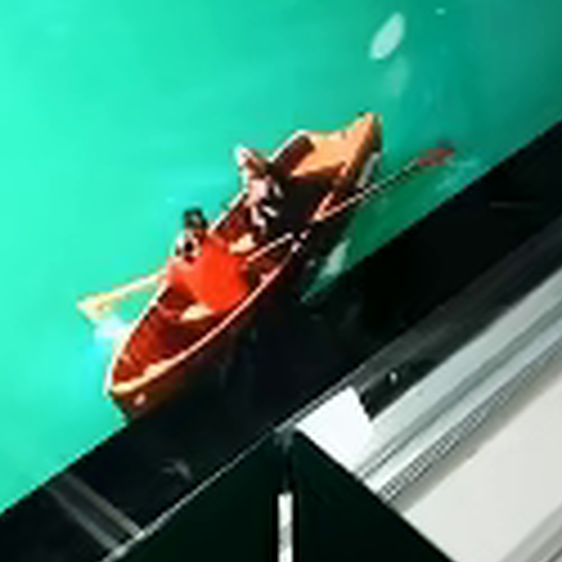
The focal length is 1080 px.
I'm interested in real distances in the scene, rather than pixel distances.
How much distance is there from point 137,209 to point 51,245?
0.036m

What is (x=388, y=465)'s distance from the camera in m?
0.502

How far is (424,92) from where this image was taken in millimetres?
471

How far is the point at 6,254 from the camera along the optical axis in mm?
374

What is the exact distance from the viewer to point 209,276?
16.67 inches

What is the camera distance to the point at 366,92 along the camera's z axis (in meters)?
0.453

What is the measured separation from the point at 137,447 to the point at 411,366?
148 millimetres

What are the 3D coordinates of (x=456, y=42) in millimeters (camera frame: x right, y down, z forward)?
(76, -104, 476)

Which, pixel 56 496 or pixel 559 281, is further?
pixel 559 281

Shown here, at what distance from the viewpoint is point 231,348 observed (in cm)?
43.6

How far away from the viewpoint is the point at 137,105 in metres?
0.395

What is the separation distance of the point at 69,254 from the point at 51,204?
1.9 centimetres

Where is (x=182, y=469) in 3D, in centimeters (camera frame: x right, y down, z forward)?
(-4.0, 7.6, 43.2)

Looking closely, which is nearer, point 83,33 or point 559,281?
point 83,33

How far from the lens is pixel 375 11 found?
448 millimetres

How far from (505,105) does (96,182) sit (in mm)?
208

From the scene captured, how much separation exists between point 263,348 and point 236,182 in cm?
7.1

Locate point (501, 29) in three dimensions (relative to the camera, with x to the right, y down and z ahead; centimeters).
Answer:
(9.9, -11.3, 49.0)

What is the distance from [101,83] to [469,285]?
215 mm

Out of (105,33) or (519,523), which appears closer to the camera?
(105,33)

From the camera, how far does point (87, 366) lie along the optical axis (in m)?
0.399
